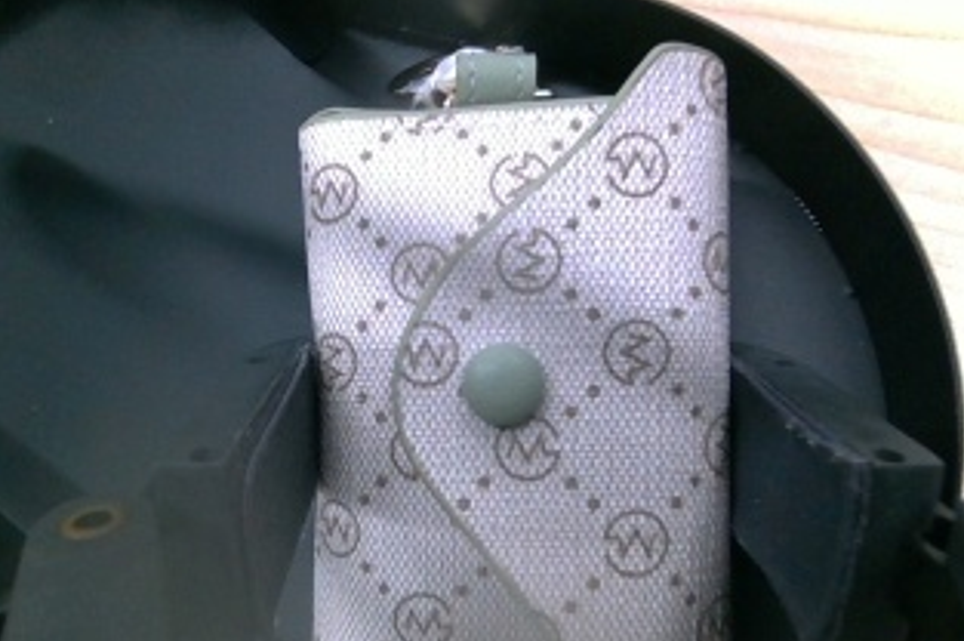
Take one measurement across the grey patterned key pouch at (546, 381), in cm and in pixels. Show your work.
Physical span ≈ 5.3 cm
Edges: (320, 384), (724, 379)
Apparent span = sqrt((724 - 320)^2 + (384 - 379)^2) = 404 px
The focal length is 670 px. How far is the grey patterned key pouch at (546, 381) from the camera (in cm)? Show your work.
Depth = focal length * physical span / apparent span = 670 * 5.3 / 404 = 8.8 cm
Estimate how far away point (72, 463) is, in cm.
16.4
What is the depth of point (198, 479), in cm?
6.7
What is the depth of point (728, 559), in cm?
8.9
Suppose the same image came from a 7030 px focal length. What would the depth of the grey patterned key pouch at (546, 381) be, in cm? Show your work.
Depth = focal length * physical span / apparent span = 7030 * 5.3 / 404 = 92.2 cm
